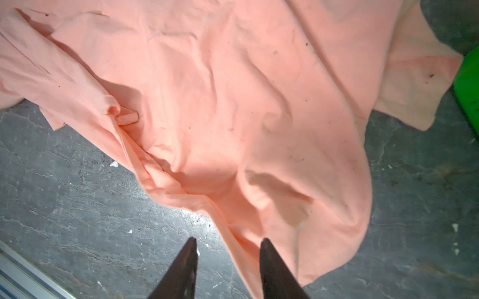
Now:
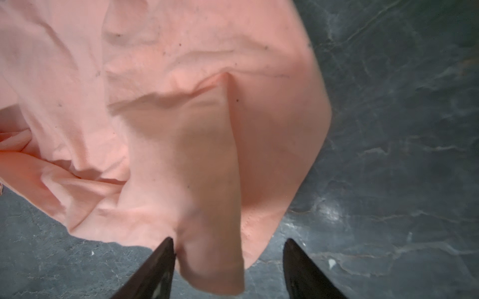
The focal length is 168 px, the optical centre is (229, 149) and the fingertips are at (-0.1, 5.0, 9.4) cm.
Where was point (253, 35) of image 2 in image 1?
[341, 194]
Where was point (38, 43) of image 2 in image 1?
[199, 79]
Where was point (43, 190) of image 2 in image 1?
[145, 172]
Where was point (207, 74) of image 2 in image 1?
[311, 194]
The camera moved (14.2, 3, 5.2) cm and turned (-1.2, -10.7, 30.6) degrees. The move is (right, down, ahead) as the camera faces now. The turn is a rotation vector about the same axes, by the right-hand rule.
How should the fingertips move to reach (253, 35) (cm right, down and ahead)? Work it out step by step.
Match in image 1: (341, 194)
Lens distortion: small
With the camera's turn undone = (341, 194) rotated by (1.2, 10.7, -30.6) degrees = (400, 115)
Shift in x = 400 - 253 = 147 px
Pixels from centre = 400 - 229 = 171 px
Depth = (focal length * move right - pixels from centre * move ahead) / shift = (168 * 14.2 - 171 * 5.2) / 147 = (2385.6 - 889.2) / 147 = 1496.4 / 147 = 10.2 cm
Right of the camera ~ 1.4 cm
Down from the camera ~ -6.5 cm
From the fingertips = (right, down, depth) - fingertips = (1.4, -6.5, 10.2) - (-0.1, 5.0, 9.4) = (1.5, -11.5, 0.8) cm
Is that point where the fingertips would close? no
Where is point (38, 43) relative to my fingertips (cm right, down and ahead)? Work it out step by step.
Match in image 1: (199, 79)
Lens distortion: small
With the camera's turn undone = (199, 79) rotated by (1.2, 10.7, -30.6) degrees = (198, 94)
Shift in x = 198 - 38 = 160 px
Pixels from centre = 198 - 229 = -31 px
Depth = (focal length * move right - pixels from centre * move ahead) / shift = (168 * 14.2 - (-31) * 5.2) / 160 = (2385.6 - (-161.2)) / 160 = 2546.8 / 160 = 15.9 cm
Right of the camera ~ -18.2 cm
Down from the camera ~ -9.5 cm
From the fingertips = (right, down, depth) - fingertips = (-18.2, -9.5, 15.9) - (-0.1, 5.0, 9.4) = (-18.1, -14.5, 6.5) cm
Is that point where the fingertips would close? no
